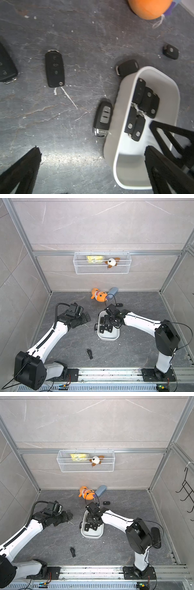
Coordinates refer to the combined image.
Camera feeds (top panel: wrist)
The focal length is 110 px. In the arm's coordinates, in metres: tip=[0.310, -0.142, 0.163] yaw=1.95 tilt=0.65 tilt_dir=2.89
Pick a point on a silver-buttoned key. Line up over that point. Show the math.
Silver-buttoned key: pixel (103, 117)
Where the gripper would land: (63, 121)
Offset right in the picture ≈ 0.087 m
Offset up in the picture ≈ 0.004 m
Picture right, in the arm's axes = (cos(yaw), sin(yaw)) = (cos(1.95), sin(1.95)) = (-0.370, 0.929)
Picture up, in the arm's axes = (-sin(yaw), cos(yaw)) = (-0.929, -0.370)
Move = offset right × picture right + offset up × picture up = 0.087 × (-0.370, 0.929) + 0.004 × (-0.929, -0.370) = (-0.036, 0.079) m
Goal = tip + move = (0.310, -0.142) + (-0.036, 0.079) = (0.274, -0.063) m
Length of the move = √((-0.036)² + 0.079²) = 0.087 m
Lined up already (within 0.02 m)? 0.087 ≥ 0.02, so no
